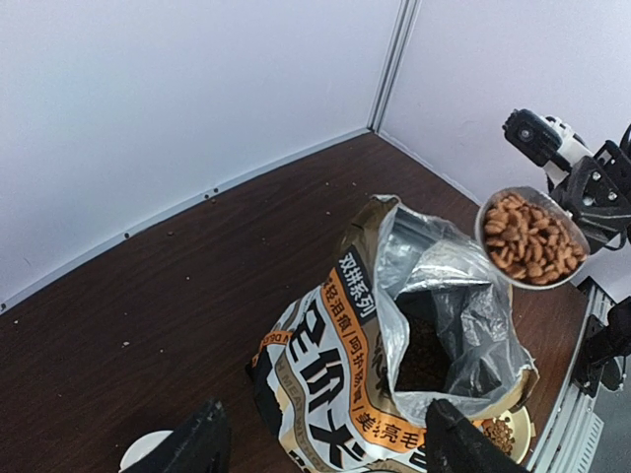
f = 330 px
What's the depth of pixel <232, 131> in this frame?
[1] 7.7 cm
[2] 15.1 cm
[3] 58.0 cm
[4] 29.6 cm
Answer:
3
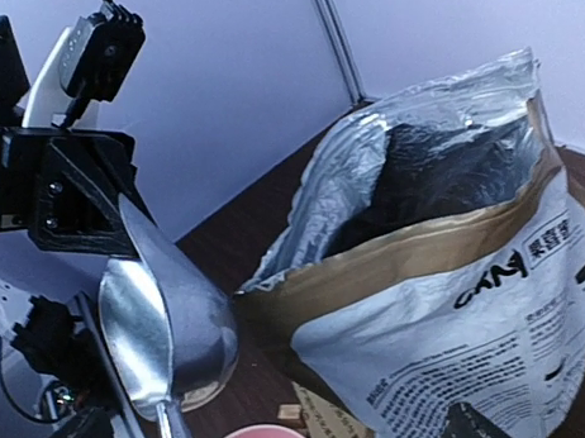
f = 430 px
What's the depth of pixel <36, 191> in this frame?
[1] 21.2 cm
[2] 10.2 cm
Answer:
1
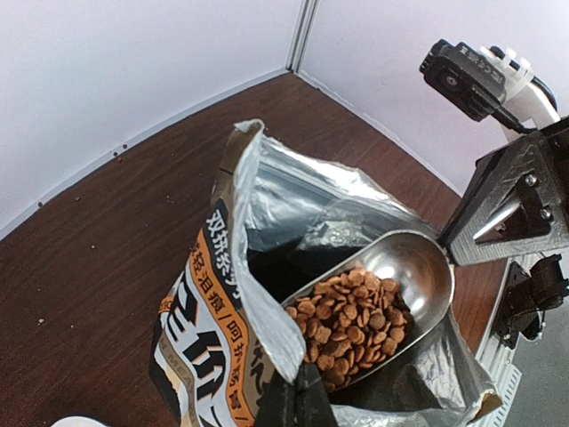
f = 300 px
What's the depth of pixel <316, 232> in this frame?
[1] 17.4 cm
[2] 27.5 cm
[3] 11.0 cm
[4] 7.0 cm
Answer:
1
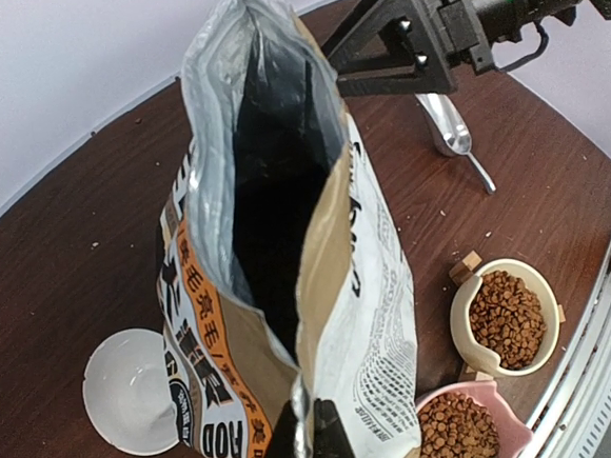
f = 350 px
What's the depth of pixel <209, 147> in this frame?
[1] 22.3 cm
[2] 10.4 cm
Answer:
2
